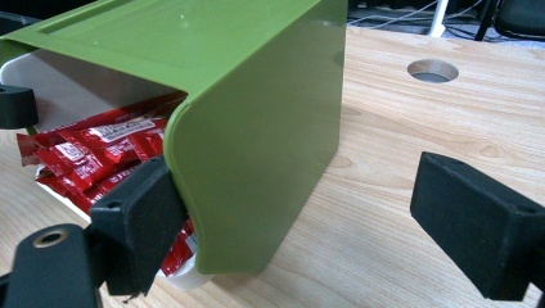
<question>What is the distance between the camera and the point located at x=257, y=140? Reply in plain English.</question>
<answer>11.5 cm.</answer>
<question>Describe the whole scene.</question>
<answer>A green container with a pale inside sits on a light wood-grain tabletop, and shiny red packets can be seen through its open side. Black gripper fingers come into view at the left and right, with the left one in front of the packets. Behind the container there is a round hole in the tabletop, and some cables and dark objects are visible beyond the table's edge.</answer>
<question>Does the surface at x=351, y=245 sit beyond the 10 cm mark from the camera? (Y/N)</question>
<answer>Y</answer>
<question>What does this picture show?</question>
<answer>It shows a green container with red packets inside on a light wooden table, with the black fingers of a gripper on either side of the view.</answer>
